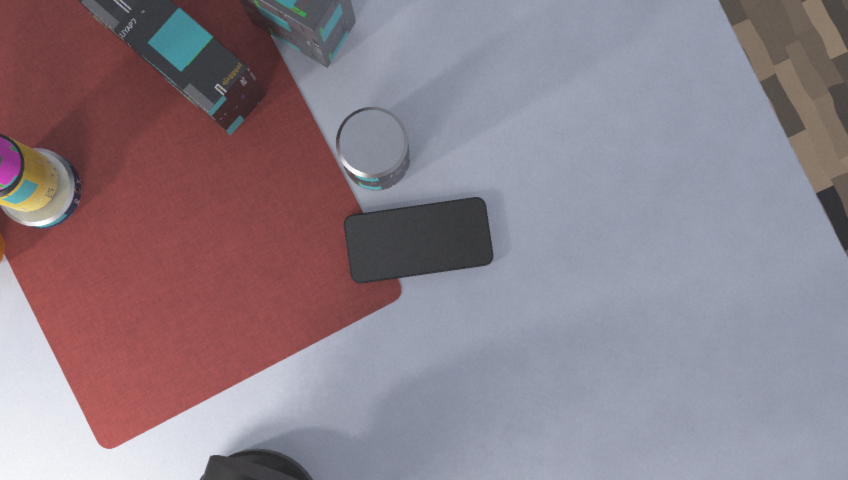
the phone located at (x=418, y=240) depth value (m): 1.4
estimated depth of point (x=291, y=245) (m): 1.4
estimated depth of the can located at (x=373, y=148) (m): 1.3
